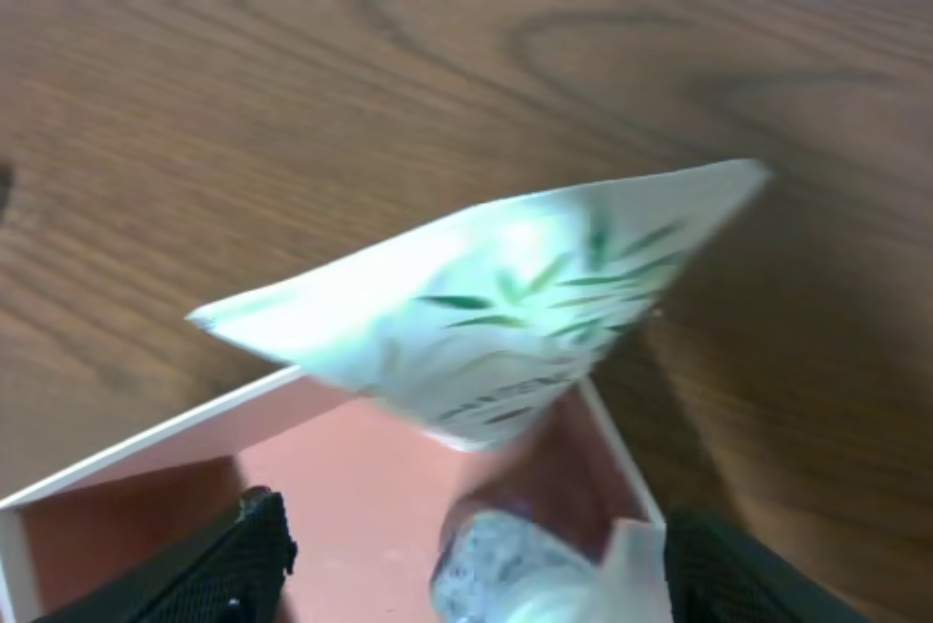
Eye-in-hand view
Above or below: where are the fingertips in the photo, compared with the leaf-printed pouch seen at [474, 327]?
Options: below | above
below
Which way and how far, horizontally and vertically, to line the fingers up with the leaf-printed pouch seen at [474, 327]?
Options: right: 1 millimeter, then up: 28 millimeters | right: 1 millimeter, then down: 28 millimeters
right: 1 millimeter, then up: 28 millimeters
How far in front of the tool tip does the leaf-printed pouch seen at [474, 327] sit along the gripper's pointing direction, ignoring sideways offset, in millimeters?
21 millimeters
